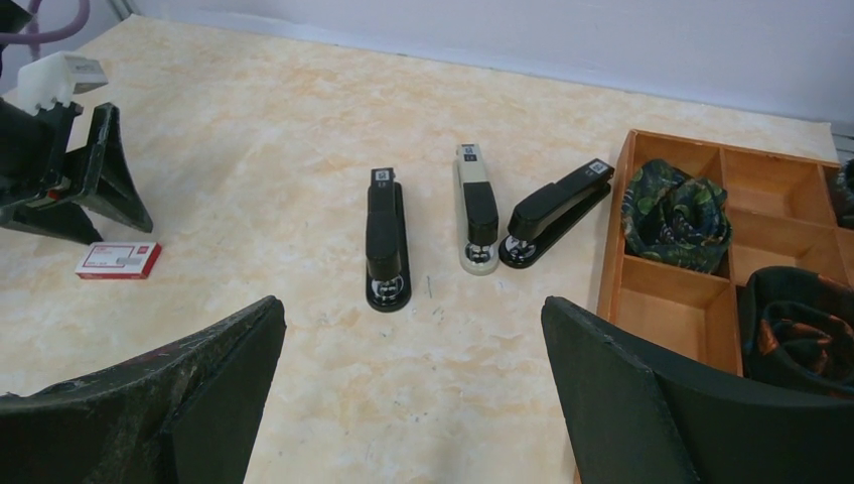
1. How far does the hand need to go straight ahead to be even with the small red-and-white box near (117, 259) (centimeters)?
19.0cm
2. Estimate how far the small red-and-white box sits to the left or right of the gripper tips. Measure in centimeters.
left: 30.8cm
